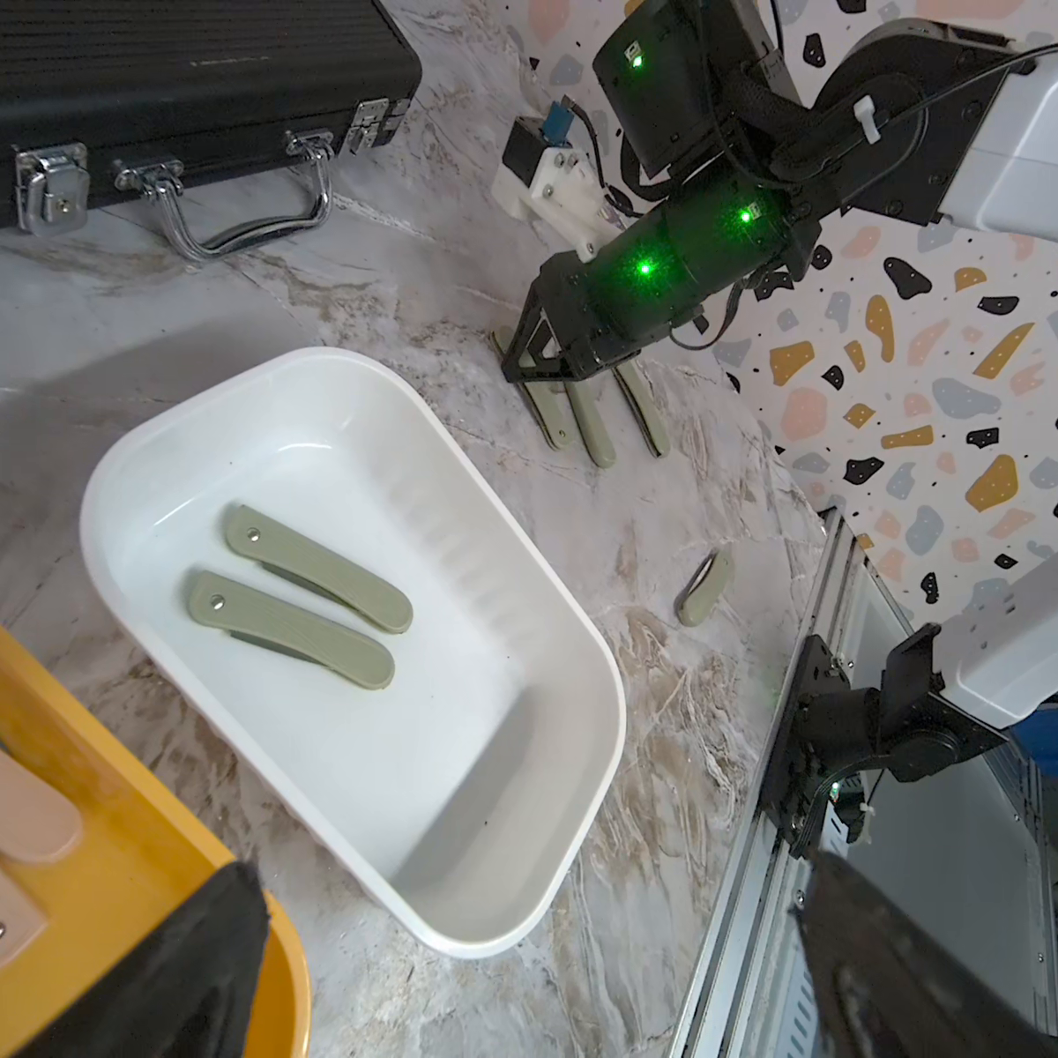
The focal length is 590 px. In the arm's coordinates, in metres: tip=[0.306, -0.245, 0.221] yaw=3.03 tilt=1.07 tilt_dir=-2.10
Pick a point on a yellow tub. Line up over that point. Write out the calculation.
Yellow tub: at (140, 853)
Where the gripper would land: (231, 874)
Offset right in the picture ≈ -0.036 m
Offset up in the picture ≈ 0.007 m
Picture right, in the arm's axes = (cos(yaw), sin(yaw)) = (cos(3.03), sin(3.03)) = (-0.994, 0.111)
Picture up, in the arm's axes = (-sin(yaw), cos(yaw)) = (-0.111, -0.994)
Move = offset right * picture right + offset up * picture up = -0.036 * (-0.994, 0.111) + 0.007 * (-0.111, -0.994) = (0.035, -0.011) m
Goal = tip + move = (0.306, -0.245) + (0.035, -0.011) = (0.341, -0.256) m
Distance to move = sqrt(0.035^2 + (-0.011)^2) = 0.037 m
Lined up before the move (within 0.02 m)? 0.037 >= 0.02, so no
